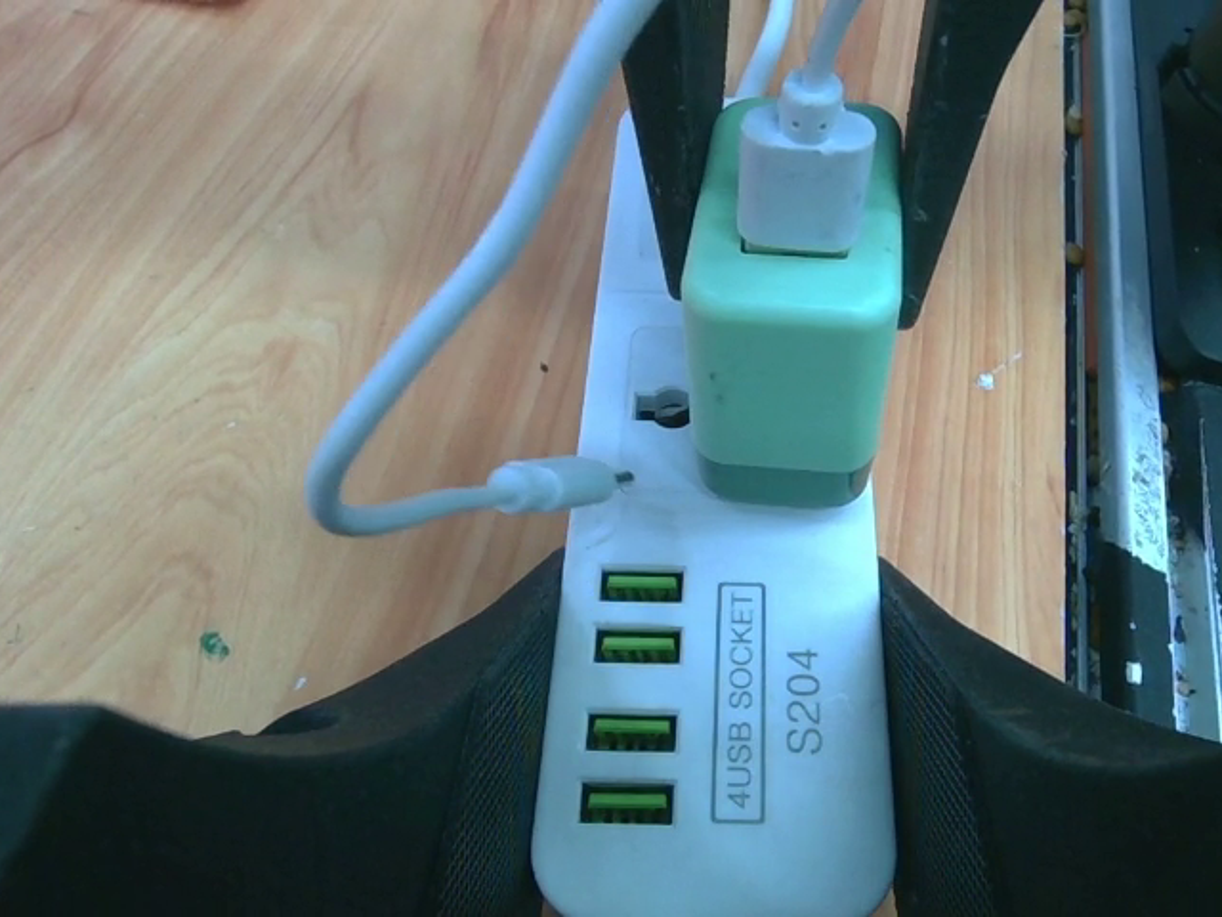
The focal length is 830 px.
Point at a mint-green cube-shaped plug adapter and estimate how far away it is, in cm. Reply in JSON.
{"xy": [785, 314], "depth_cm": 9.2}
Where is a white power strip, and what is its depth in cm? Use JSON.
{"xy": [747, 830], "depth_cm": 10.9}
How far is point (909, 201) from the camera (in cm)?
9.9
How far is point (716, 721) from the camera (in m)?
0.115
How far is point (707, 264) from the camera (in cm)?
9.4
